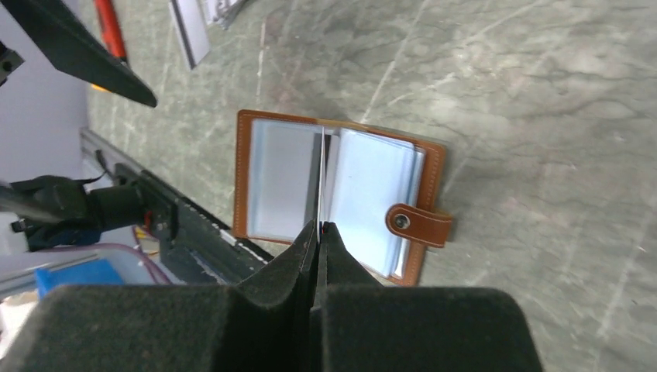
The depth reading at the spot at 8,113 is 580 mm.
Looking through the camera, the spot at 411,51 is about 211 mm away.
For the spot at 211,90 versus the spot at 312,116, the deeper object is the spot at 211,90.
